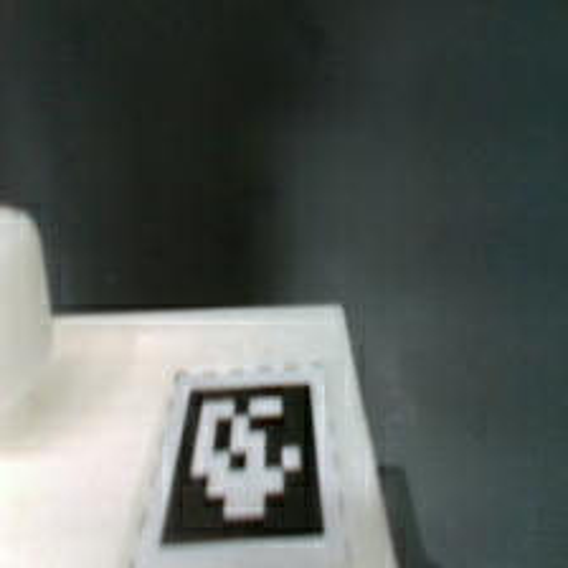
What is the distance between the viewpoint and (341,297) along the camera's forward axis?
0.455ft

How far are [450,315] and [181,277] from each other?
9.4cm

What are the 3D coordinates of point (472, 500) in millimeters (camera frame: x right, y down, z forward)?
(74, 50, 162)

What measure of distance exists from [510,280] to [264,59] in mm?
95

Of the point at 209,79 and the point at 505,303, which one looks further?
the point at 505,303

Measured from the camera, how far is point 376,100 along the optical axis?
124 millimetres

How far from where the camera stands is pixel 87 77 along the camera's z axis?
4.65 inches

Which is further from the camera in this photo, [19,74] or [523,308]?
[523,308]

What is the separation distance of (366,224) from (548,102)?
61 mm

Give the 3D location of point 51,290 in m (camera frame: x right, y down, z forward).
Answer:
(-0.078, 0.002, 0.132)

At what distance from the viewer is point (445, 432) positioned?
0.15 meters

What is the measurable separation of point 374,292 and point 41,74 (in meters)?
0.11

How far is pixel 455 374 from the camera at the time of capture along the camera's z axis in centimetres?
14.8

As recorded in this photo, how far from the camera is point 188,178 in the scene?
0.13 m

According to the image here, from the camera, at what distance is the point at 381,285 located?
138 millimetres

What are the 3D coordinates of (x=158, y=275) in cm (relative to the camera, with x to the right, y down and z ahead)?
(-4.3, -0.1, 13.3)

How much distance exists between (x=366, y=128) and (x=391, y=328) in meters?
0.04

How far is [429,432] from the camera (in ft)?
0.50

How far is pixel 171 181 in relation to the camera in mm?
126
